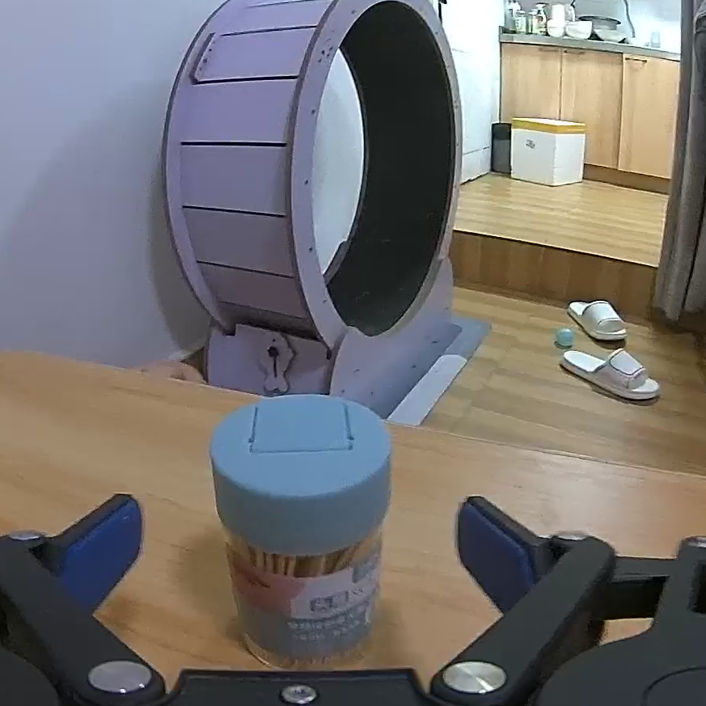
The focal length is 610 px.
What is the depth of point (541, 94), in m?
2.851
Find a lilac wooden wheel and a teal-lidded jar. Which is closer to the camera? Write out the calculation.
Lilac wooden wheel: at (252, 76), depth: about 92.1 cm
Teal-lidded jar: at (302, 467), depth: about 15.3 cm
Comparison: 15.3 < 92.1
Answer: teal-lidded jar
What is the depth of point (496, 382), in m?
1.371
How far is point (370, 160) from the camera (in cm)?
159.3
